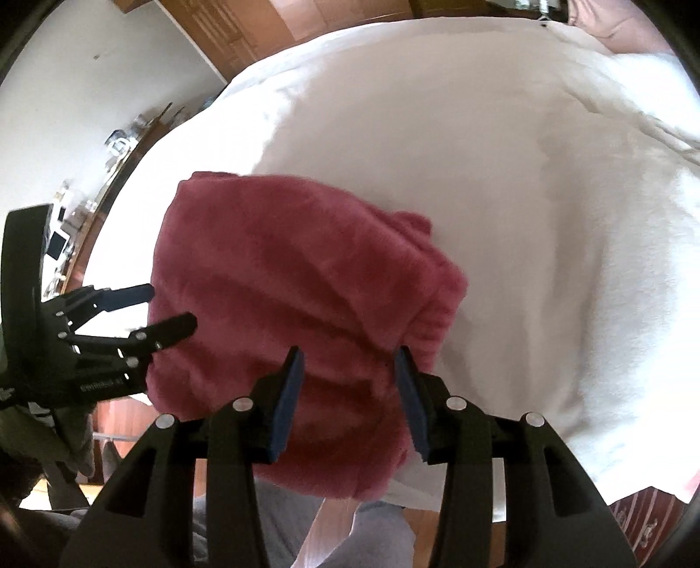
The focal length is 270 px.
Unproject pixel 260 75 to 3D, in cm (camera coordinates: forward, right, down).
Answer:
(97.4, -43.3, -105.5)

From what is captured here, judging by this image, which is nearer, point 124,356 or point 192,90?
point 124,356

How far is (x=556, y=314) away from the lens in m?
0.159

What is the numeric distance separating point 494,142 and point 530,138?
4.7 centimetres

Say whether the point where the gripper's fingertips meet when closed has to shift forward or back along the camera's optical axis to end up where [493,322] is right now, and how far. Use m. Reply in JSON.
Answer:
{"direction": "forward", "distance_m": 0.066}

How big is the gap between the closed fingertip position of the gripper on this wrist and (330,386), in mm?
42

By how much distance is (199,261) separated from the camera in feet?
0.658

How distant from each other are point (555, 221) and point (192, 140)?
0.722m

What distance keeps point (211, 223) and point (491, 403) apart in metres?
0.269

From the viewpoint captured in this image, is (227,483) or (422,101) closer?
(227,483)

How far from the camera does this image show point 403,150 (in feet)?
0.840

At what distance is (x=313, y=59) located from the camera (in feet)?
1.393

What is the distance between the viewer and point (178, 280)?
0.666 ft

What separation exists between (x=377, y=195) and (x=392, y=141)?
8.1 cm

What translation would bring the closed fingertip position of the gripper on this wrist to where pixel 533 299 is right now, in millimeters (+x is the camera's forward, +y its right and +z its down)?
(43, 141, -28)

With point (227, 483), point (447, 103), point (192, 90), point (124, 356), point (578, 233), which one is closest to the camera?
point (227, 483)

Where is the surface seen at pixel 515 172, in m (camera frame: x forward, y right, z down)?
(0.202, 0.157, -0.109)

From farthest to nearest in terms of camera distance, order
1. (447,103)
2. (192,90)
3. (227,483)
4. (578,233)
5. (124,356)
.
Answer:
(192,90) > (447,103) > (578,233) > (124,356) > (227,483)

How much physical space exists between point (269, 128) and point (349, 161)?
0.217 metres

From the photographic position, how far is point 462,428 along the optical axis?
6.6 centimetres

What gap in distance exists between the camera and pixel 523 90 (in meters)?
0.228

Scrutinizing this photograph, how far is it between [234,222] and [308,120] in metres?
0.256

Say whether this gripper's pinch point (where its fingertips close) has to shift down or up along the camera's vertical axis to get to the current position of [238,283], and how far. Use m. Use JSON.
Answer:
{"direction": "up", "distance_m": 0.040}

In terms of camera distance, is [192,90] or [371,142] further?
[192,90]

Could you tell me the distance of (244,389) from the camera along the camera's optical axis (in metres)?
0.171

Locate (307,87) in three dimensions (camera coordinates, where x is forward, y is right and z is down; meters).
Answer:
(0.383, -0.073, -0.362)

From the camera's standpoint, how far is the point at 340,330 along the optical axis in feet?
0.559
